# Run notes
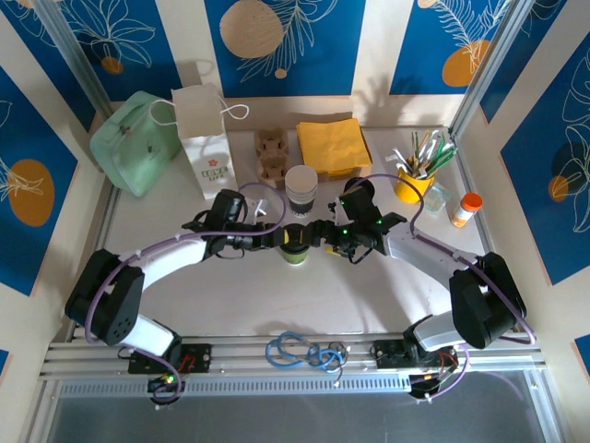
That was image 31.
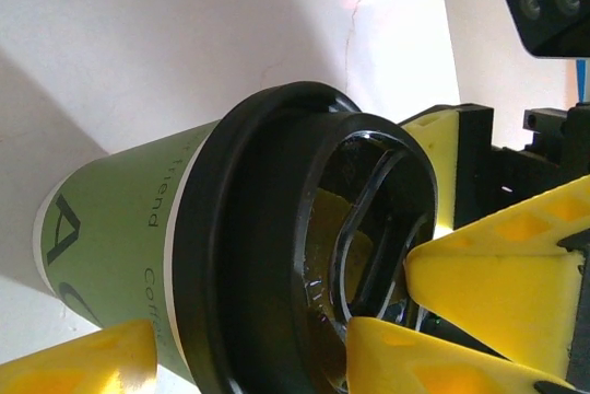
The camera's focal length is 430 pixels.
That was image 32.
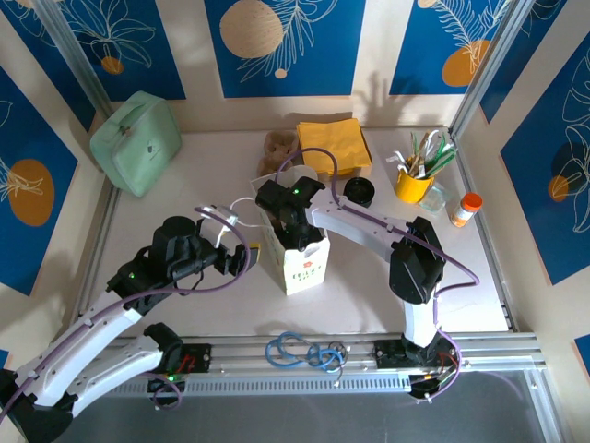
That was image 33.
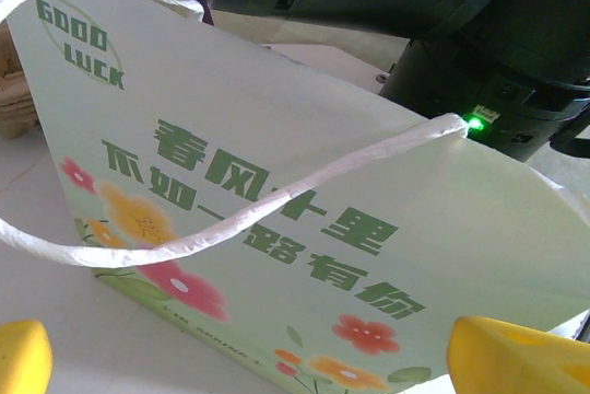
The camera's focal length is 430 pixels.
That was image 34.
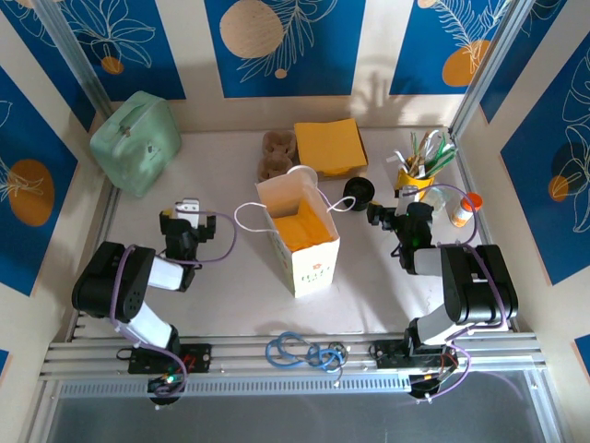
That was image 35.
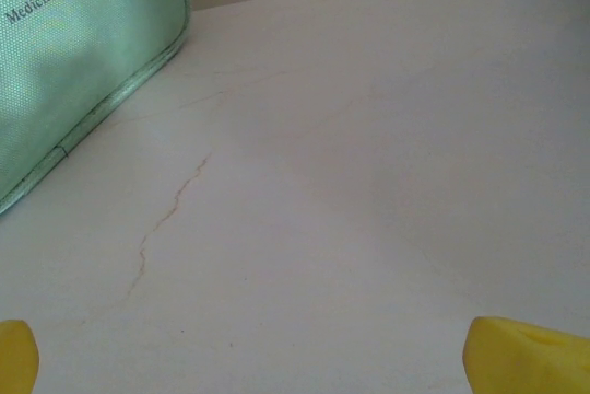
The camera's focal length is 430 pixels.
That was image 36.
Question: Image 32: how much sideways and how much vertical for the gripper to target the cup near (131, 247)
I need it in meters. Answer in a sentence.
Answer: To center the cup near (131, 247) on the tool axis, the gripper moves 0.03 metres to the left and 0.01 metres up.

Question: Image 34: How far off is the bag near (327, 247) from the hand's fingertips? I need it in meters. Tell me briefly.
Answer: Distance from the fingertips to the bag near (327, 247): 0.06 metres.

